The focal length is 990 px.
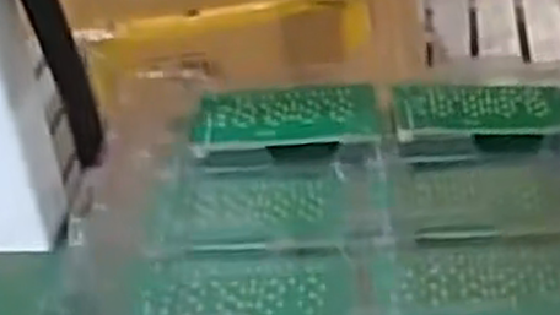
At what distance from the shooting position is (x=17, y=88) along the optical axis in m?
0.521

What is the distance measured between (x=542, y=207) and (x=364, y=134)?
0.112 m

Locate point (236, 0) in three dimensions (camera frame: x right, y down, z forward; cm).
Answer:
(-4.5, -16.1, 101.4)

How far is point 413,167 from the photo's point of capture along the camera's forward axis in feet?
1.785

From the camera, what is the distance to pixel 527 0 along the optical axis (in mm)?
2060

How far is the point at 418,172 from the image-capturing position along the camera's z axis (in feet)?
1.771

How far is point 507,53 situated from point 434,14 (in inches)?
8.27

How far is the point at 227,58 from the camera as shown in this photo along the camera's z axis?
1.028 meters

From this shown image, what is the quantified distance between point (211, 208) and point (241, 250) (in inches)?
1.46

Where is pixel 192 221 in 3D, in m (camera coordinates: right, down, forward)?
(-0.046, 0.034, 0.534)

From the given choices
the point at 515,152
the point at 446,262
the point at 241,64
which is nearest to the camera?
the point at 446,262

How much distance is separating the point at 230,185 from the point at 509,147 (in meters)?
0.158

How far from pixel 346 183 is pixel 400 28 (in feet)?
3.331

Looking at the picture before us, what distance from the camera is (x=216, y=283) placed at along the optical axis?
0.494 metres

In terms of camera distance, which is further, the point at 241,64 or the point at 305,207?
the point at 241,64

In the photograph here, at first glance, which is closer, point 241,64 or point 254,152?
point 254,152

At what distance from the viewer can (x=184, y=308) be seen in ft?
1.574

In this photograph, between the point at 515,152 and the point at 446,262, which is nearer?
the point at 446,262

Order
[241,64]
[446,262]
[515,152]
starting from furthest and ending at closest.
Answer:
[241,64]
[515,152]
[446,262]

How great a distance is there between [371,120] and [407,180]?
0.172 feet

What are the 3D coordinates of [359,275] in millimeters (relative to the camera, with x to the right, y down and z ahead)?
(39, 58, 486)

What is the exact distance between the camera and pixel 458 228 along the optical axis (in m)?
0.504

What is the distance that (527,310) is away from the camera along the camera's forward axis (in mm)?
454
